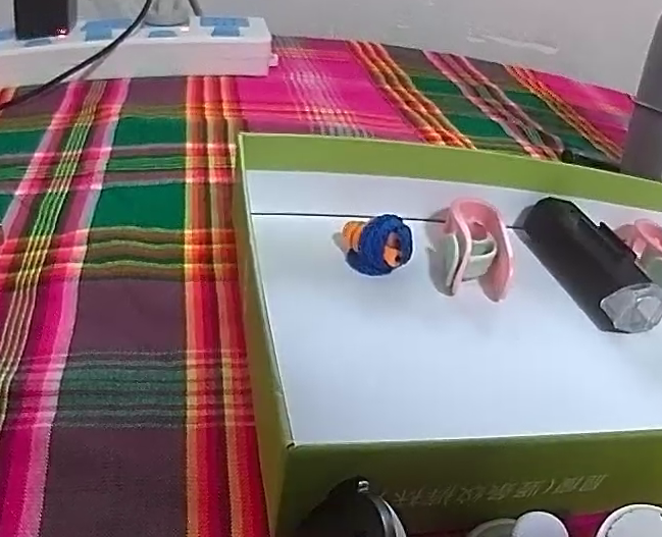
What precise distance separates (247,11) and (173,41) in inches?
7.66

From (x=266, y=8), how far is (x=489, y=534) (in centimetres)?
52.6

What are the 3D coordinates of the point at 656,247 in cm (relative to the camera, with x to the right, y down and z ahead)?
(14.1, -1.6, 25.1)

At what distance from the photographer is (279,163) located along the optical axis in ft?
0.77

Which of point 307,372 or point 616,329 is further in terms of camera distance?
point 616,329

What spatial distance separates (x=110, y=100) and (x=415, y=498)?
0.30m

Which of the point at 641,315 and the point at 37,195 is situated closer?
the point at 641,315

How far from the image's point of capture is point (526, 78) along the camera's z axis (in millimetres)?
523

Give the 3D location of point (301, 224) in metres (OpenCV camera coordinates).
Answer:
(-0.011, -0.017, 0.244)

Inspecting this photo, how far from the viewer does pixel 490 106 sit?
0.43 meters

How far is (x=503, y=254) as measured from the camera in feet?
0.73

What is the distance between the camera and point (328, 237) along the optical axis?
0.24 m

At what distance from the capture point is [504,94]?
0.46 meters

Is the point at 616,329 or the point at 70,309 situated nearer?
the point at 70,309

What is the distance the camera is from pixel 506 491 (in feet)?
0.43

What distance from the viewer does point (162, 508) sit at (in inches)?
5.36

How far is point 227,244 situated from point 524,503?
0.461 ft
